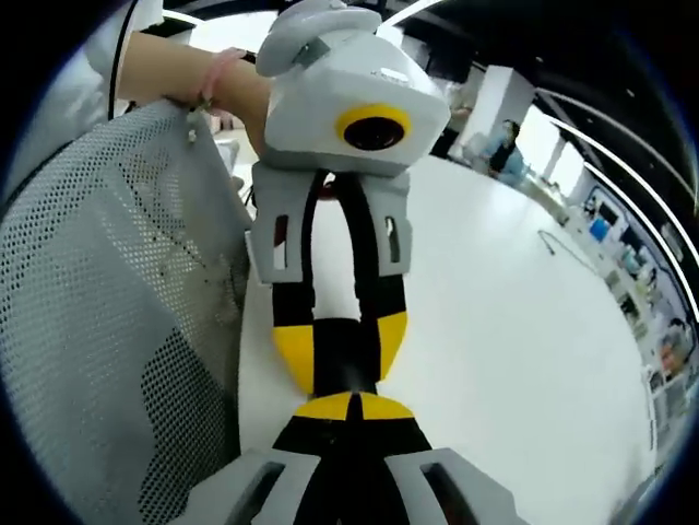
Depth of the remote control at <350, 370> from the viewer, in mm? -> Close to 130mm.
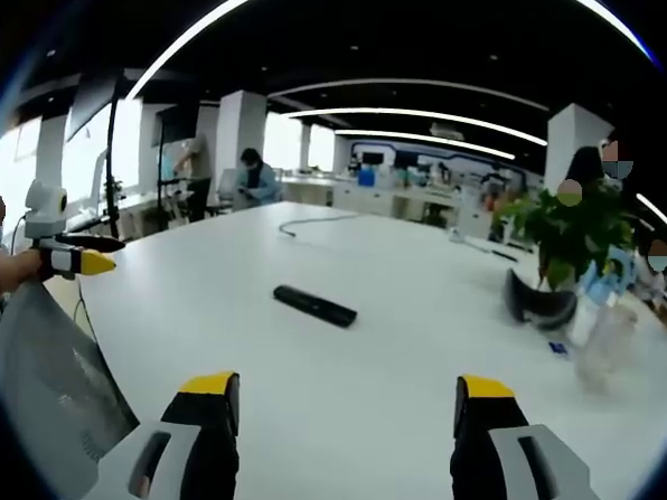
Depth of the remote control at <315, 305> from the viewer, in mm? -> Close to 366mm.
